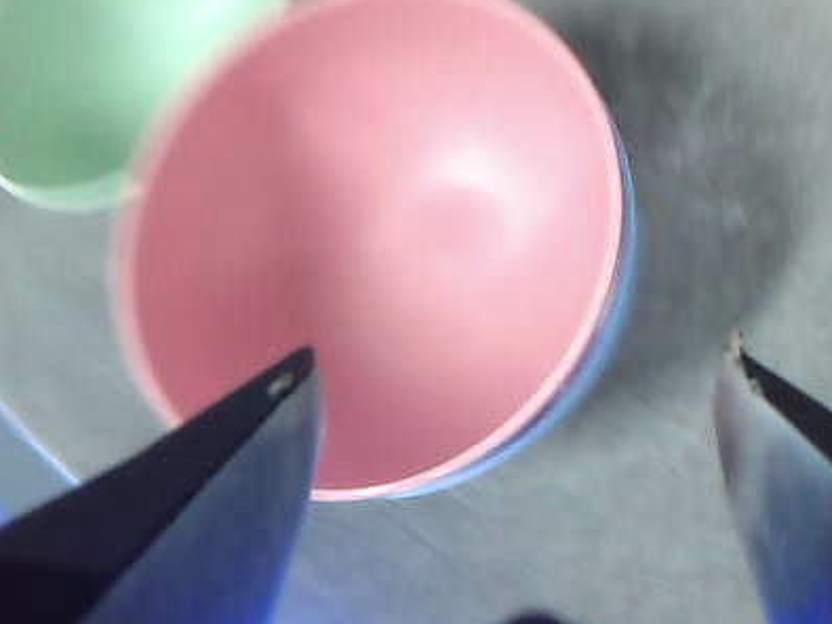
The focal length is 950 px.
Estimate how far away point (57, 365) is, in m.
0.406
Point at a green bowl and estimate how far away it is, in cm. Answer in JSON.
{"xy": [127, 45], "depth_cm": 41.6}
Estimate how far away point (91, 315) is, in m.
0.408
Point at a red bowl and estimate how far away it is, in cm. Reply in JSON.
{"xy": [380, 224], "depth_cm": 35.0}
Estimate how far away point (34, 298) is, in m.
0.421
